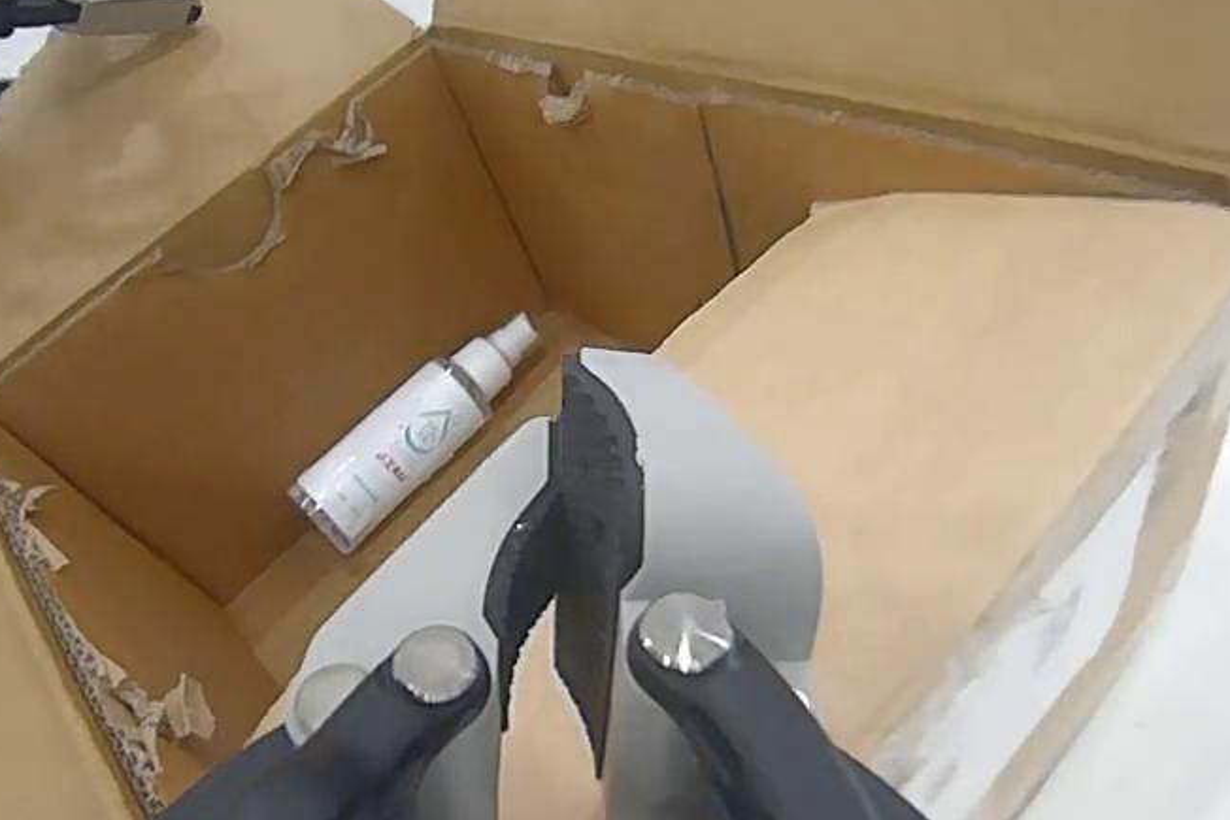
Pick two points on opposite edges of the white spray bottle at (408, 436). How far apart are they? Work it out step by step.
Actual size ≈ 13.8 cm
Edge pixels: (315, 524), (531, 322)
Size in the image = √((531 - 315)² + (524 - 322)²) = 296 px
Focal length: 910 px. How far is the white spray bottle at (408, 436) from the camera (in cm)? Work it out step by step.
Depth = focal length × actual size / size in the image = 910 × 13.8 / 296 = 42.4 cm
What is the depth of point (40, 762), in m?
0.186
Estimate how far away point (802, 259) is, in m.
0.235
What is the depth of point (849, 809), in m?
0.073
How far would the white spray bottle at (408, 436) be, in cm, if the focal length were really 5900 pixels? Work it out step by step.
Depth = focal length × actual size / size in the image = 5900 × 13.8 / 296 = 275.1 cm
